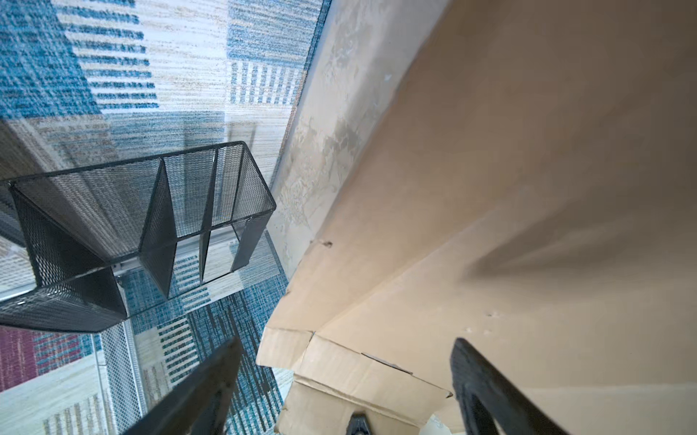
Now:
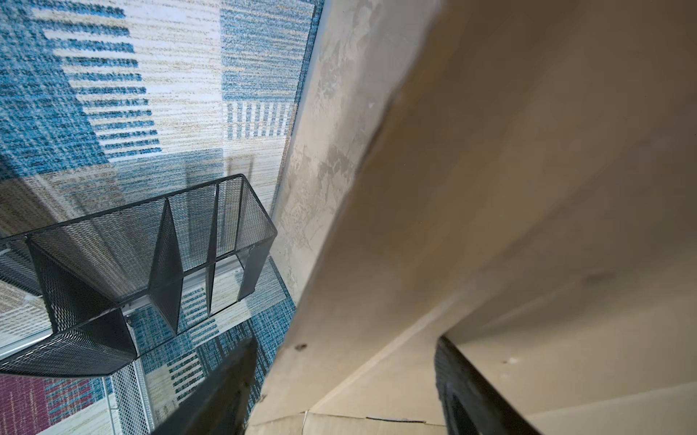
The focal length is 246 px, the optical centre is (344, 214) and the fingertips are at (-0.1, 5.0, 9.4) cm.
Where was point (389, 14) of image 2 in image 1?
out of view
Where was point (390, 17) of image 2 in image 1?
out of view
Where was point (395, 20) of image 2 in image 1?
out of view
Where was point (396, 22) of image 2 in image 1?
out of view
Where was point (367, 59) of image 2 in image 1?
[389, 23]
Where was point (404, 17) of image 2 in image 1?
out of view
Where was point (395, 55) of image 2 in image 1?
[421, 21]
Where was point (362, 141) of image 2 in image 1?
[374, 117]
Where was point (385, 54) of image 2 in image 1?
[410, 18]
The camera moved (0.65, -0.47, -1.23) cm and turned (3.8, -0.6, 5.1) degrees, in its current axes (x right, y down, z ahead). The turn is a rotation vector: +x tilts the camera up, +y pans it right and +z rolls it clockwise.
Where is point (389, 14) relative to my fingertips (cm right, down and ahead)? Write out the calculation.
Same point in image 1: out of view, so can't triangulate
Depth by eye ≈ 22.3 cm
Right of the camera ≈ 4.1 cm
Down from the camera ≈ -17.0 cm
From the fingertips = (right, down, depth) − fingertips = (4.1, -17.0, 22.3) − (-0.1, 5.0, 9.4) = (4.2, -22.0, 12.9) cm
If I closed now, would that point be between the fingertips? no
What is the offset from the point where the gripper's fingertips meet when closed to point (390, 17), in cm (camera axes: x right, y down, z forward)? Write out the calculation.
Same point in image 1: out of view, so can't triangulate
Depth by eye ≈ 22.2 cm
Right of the camera ≈ 4.2 cm
Down from the camera ≈ -16.7 cm
From the fingertips = (right, down, depth) − fingertips = (4.2, -16.7, 22.2) − (-0.1, 5.0, 9.4) = (4.3, -21.7, 12.8) cm
If I closed now, would that point be between the fingertips? no
